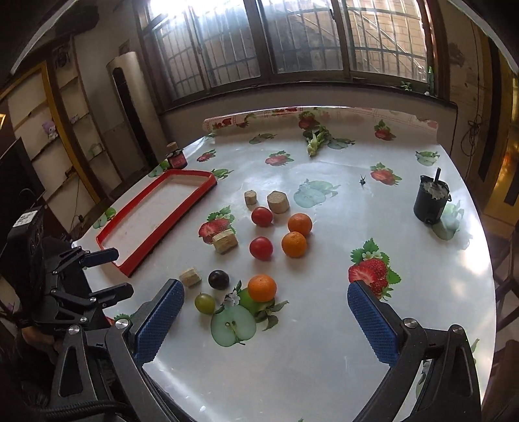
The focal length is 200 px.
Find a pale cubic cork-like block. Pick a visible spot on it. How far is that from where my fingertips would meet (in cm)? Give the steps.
Where the fingertips would meet: pixel (266, 278), depth ≈ 12.9 cm
Pale cubic cork-like block: pixel (224, 241), depth ≈ 29.8 cm
Forward = object depth − fingertip depth = 29.8 − 12.9 = 16.9 cm
Right of the fingertips ≈ -6.2 cm
Down from the fingertips ≈ -1.0 cm
Total distance = √(forward² + right² + down²) = √(16.9² + (-6.2)² + (-1.0)²) = 18.0 cm
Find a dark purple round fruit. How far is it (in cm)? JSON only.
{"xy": [219, 279], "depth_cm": 25.0}
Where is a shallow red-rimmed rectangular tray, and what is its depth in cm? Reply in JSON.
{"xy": [143, 221], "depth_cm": 41.9}
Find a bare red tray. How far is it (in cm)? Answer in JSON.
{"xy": [130, 263], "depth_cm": 29.7}
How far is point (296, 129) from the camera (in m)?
0.638
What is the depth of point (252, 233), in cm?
32.7
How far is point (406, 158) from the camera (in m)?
0.414
